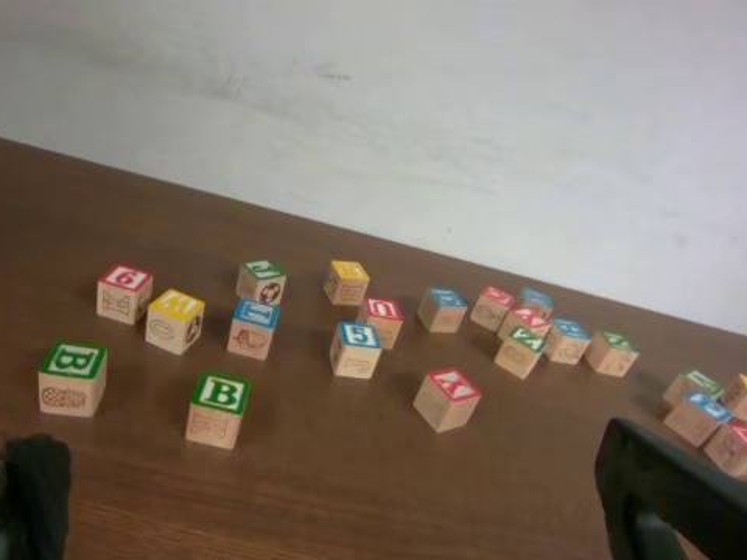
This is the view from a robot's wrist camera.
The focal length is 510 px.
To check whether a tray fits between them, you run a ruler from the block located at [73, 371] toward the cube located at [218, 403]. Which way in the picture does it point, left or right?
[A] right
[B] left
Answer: A
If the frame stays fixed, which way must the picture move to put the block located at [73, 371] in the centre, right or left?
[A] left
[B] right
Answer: B
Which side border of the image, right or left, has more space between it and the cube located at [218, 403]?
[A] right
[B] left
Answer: A
